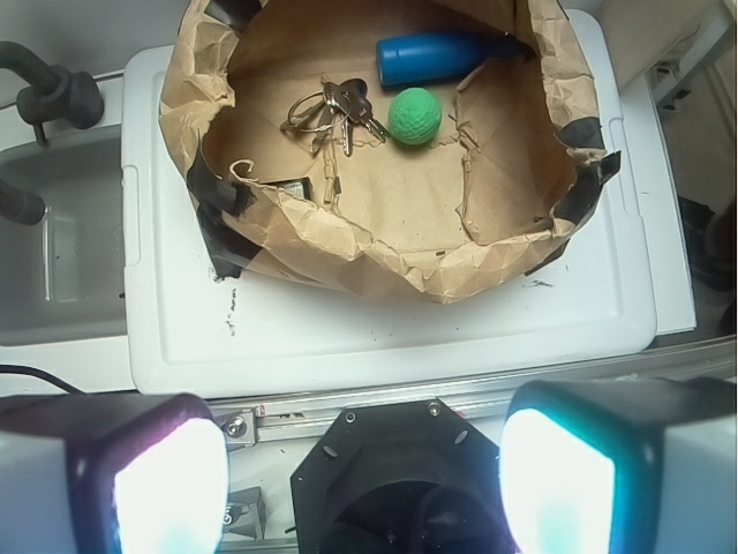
Prompt: From the camera, how far is the spot at pixel (x=672, y=283)? Tell me briefly.
Response: 28.1 cm.

Prompt: Point to the white lid.
Response: (x=381, y=335)

Prompt: Depth reading at the spot at pixel (x=700, y=346)? Tell me briefly.
Response: Estimated at 27.7 cm.

Prompt: Tell me the distance between the camera and the grey tub. Tell me briefly.
Response: 33.1 cm from the camera.

